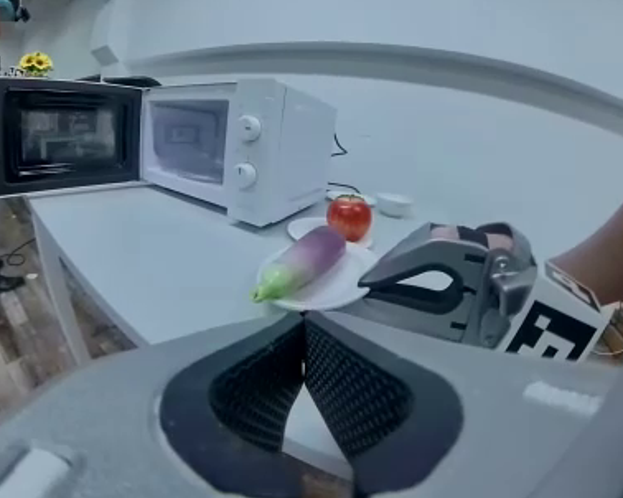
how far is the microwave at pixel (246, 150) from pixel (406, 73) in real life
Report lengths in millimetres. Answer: 1262
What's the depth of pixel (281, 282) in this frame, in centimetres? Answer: 22
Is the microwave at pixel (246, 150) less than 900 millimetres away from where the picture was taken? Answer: Yes
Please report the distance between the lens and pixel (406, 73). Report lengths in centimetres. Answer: 111
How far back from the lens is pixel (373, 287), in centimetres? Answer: 24
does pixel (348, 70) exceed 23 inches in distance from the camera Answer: Yes
